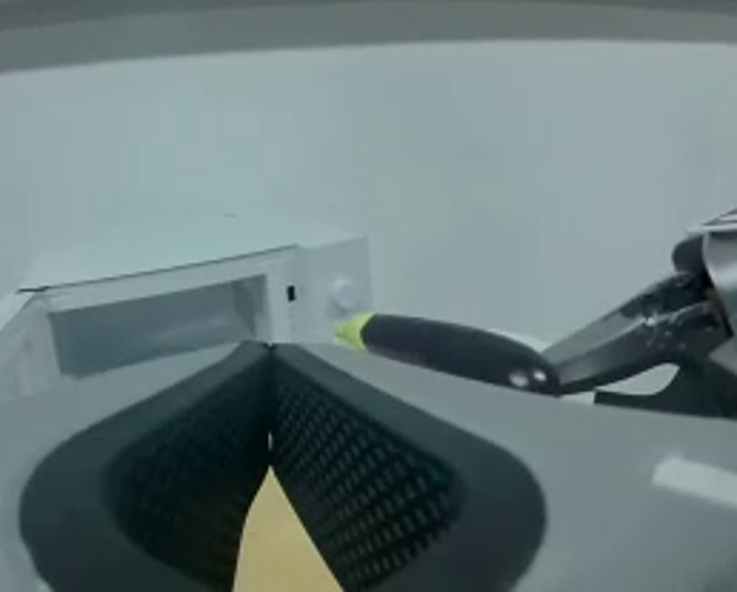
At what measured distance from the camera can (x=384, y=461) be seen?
8.6 centimetres

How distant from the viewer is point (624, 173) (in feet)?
3.582

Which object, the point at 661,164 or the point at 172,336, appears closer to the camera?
the point at 172,336

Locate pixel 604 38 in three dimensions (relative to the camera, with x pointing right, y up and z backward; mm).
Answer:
(651, 606, -959)

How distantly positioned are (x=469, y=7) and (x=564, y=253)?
639 millimetres

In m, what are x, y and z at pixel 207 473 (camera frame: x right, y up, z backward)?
(-0.033, -0.041, -0.094)

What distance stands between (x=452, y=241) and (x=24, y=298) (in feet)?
2.701

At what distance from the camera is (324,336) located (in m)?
0.601

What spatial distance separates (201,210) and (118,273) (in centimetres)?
36.2

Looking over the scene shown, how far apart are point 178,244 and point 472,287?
67.5 cm

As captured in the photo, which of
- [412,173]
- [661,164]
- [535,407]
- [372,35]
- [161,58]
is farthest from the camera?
[661,164]

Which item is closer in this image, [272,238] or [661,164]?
[272,238]

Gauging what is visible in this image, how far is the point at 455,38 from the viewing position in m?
0.839

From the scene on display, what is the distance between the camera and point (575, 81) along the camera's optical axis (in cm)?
96.6

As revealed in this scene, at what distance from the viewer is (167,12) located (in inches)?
25.44

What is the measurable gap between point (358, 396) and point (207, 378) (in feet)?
0.107

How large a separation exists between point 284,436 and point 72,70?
2.882 ft

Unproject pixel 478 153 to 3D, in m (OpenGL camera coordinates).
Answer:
(0.254, 0.303, -0.937)

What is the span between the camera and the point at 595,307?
118.9 cm

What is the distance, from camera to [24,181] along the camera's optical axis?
2.209 feet

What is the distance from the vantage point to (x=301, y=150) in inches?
32.23

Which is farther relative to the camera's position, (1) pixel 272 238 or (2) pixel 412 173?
(2) pixel 412 173

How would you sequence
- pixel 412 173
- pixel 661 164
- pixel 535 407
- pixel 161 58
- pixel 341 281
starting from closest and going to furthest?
pixel 535 407
pixel 341 281
pixel 161 58
pixel 412 173
pixel 661 164
